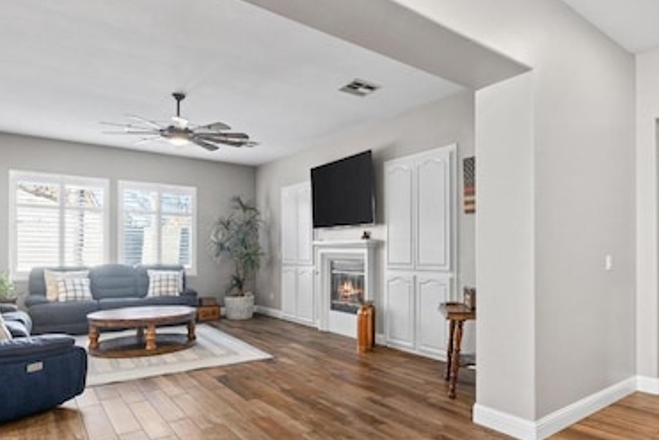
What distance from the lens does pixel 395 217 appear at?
17.8 ft

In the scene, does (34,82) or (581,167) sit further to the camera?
(34,82)

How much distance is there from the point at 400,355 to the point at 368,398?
1496 mm

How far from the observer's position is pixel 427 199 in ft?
16.2

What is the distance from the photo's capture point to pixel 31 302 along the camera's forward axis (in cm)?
699

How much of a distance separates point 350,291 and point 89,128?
4179 mm

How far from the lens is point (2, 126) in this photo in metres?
7.16

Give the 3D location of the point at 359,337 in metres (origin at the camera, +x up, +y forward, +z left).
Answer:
(-1.39, 5.17, -0.39)

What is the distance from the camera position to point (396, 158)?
217 inches

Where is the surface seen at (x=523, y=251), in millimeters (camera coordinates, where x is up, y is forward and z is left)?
(-193, 2593, -1210)

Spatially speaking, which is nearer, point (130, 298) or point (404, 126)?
point (404, 126)

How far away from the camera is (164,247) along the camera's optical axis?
8458 mm

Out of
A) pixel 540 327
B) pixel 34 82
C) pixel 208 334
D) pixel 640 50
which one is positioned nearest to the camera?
pixel 540 327

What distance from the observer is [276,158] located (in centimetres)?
838

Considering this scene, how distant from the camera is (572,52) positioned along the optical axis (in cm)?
290

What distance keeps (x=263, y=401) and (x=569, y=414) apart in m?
2.22

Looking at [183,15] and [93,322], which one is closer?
[183,15]

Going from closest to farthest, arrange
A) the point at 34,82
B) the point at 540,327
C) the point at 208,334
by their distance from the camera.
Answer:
the point at 540,327 → the point at 34,82 → the point at 208,334

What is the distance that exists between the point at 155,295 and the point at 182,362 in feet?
10.1

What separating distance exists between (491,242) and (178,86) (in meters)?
3.60

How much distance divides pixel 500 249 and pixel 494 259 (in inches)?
3.3

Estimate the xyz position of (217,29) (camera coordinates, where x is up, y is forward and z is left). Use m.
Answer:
(1.41, 3.71, 0.77)

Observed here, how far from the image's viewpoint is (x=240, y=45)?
156 inches
